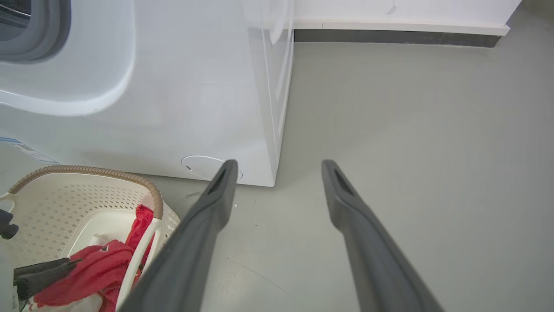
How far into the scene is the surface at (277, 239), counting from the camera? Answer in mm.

413

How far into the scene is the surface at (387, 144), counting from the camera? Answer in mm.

509

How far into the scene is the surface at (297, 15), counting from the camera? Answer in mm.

700

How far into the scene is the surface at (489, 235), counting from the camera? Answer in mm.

382

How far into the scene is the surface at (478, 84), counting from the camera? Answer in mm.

587

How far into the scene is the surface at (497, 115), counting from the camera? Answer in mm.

525

